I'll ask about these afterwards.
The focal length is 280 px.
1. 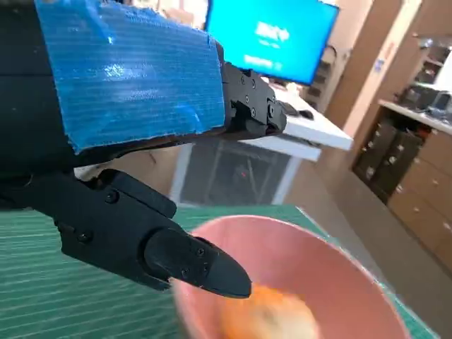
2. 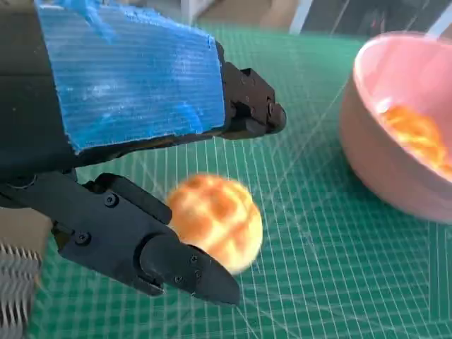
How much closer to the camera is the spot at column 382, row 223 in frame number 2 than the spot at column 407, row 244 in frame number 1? 1.89 m
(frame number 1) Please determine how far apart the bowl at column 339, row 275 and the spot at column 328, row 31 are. ~1.26 m
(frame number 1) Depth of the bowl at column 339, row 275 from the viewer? ~0.29 m
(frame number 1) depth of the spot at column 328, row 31 ~1.25 m
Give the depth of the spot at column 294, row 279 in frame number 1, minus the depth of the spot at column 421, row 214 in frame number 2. 0.10 m
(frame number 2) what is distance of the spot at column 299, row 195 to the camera ~0.26 m
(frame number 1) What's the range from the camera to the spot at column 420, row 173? ~2.31 m
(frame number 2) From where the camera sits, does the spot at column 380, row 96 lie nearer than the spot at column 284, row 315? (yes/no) no
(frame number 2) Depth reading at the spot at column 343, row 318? ~0.20 m
